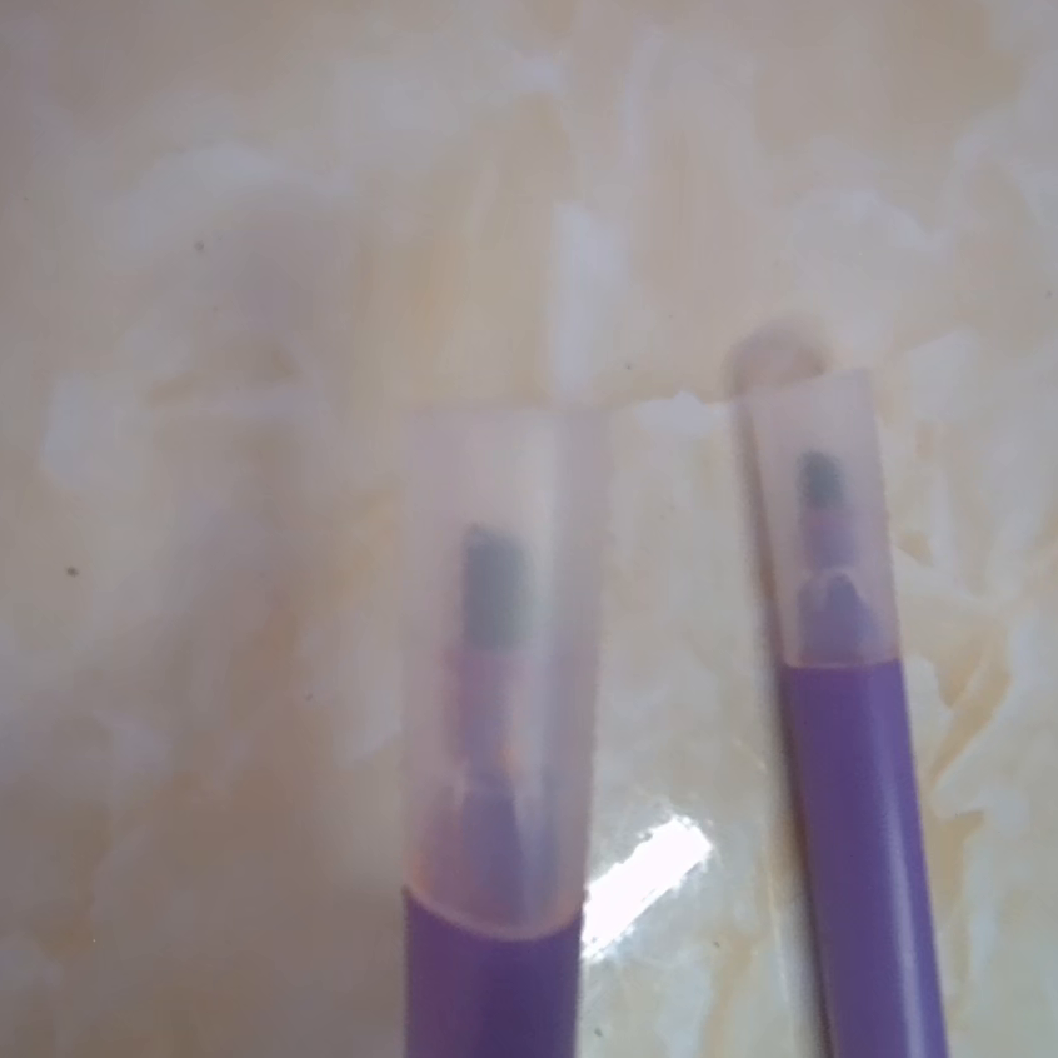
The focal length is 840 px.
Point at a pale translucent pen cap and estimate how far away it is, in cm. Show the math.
Location: (808, 424)
Opposite edges: (807, 379), (847, 664)
Apparent span = √((847 − 807)² + (664 − 379)²) = 288 px
Actual span ≈ 3.9 cm
Distance from the camera = focal length × actual span / apparent span = 840 × 3.9 / 288 = 11.4 cm
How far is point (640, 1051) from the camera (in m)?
0.122
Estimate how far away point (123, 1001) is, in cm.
10.6
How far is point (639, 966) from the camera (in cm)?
12.2
